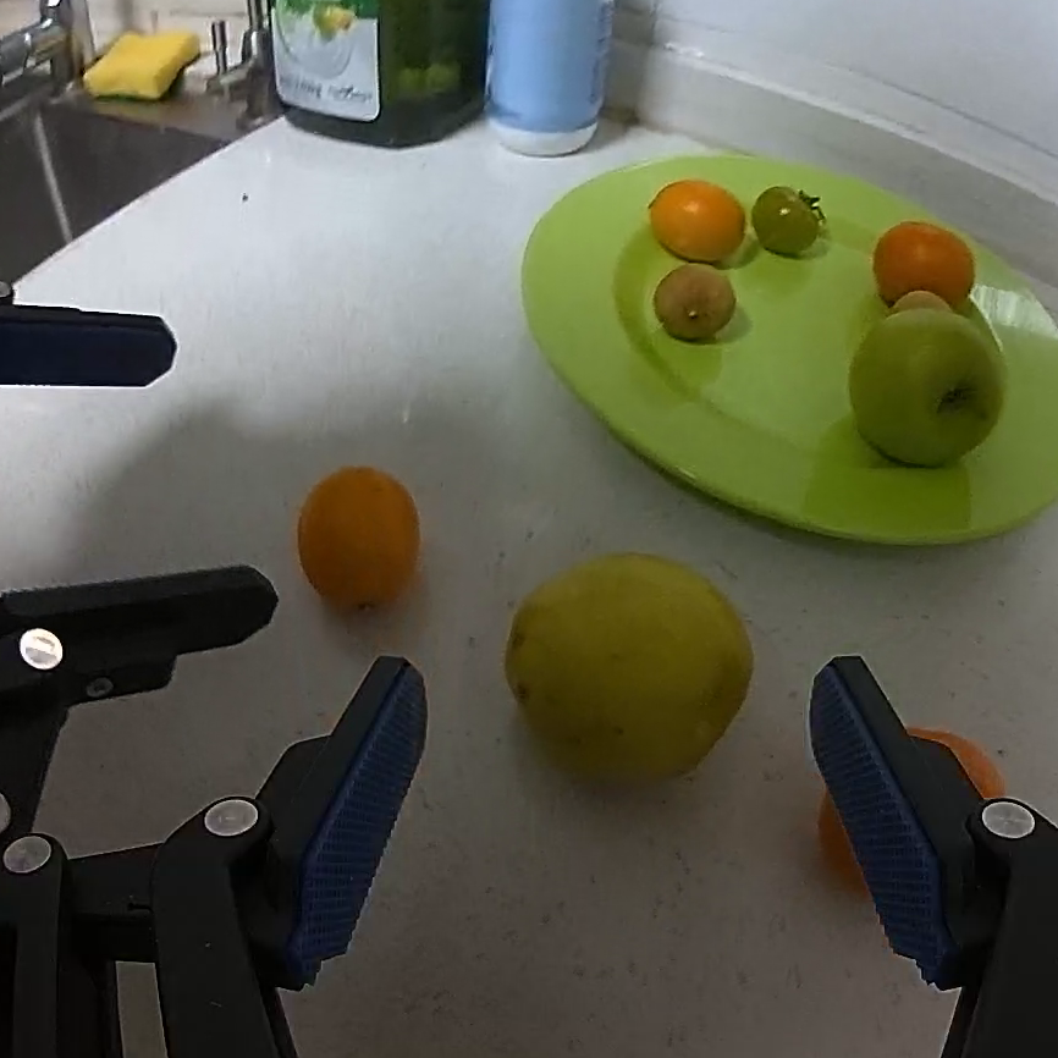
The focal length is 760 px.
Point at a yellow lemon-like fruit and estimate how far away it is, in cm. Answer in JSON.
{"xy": [629, 665], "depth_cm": 14.0}
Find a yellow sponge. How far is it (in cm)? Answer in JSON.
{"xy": [141, 66], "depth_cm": 42.3}
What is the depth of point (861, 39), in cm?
32.8
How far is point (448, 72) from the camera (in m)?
0.339
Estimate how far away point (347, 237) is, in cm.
29.6
